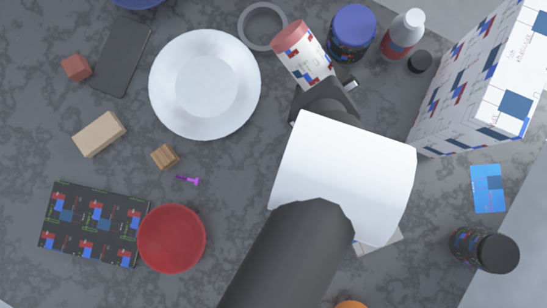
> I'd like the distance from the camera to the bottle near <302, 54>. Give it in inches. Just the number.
23.7
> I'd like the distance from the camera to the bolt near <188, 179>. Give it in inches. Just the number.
30.1
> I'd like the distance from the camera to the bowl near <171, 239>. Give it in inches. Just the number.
30.0
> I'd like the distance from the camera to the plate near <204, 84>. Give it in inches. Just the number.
30.9
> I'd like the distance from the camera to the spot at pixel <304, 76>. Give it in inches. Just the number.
24.5
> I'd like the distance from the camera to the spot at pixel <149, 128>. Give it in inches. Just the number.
30.9
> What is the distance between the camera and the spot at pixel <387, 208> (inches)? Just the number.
13.8
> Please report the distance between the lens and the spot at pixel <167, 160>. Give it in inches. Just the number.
29.3
